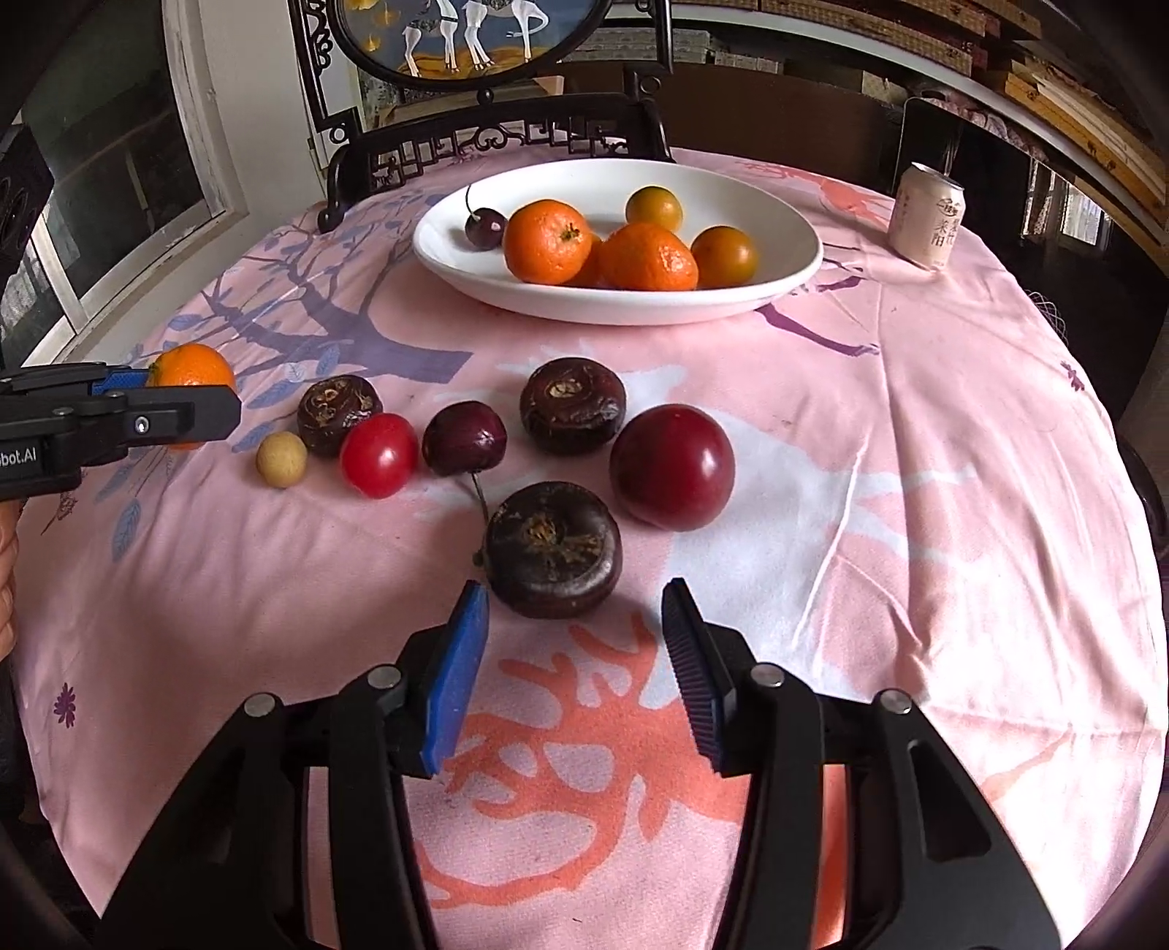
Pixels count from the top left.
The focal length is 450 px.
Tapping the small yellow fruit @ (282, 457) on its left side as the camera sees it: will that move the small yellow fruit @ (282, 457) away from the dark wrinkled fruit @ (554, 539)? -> No
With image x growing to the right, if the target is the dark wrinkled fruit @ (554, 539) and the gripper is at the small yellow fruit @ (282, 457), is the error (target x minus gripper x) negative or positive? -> Positive
